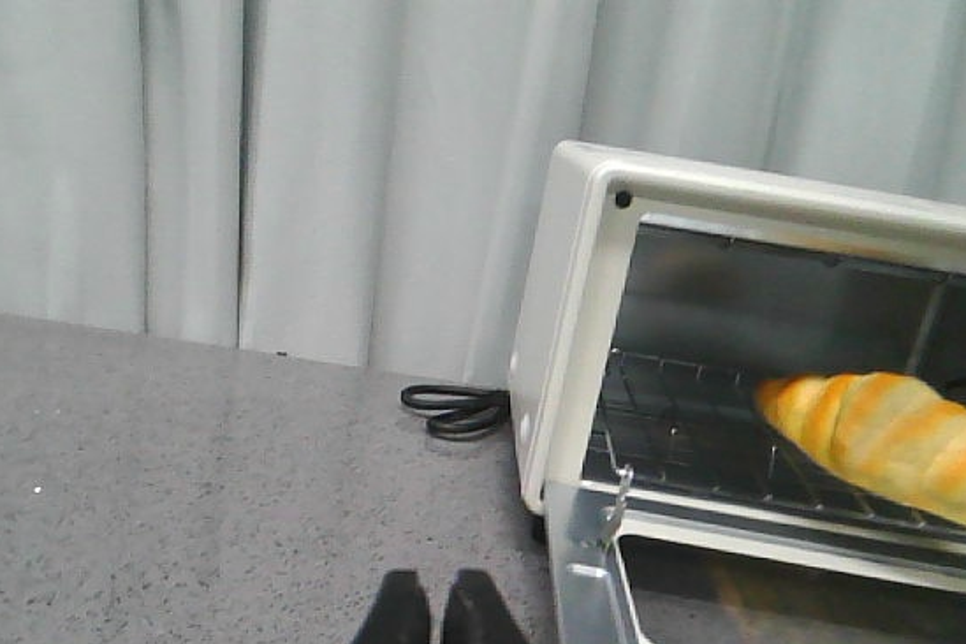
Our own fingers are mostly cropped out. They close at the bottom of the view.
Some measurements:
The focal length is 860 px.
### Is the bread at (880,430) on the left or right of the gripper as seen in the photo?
right

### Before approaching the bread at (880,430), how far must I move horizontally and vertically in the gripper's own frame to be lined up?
right: 20.3 centimetres, then down: 8.5 centimetres

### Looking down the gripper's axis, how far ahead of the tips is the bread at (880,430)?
about 26.3 centimetres

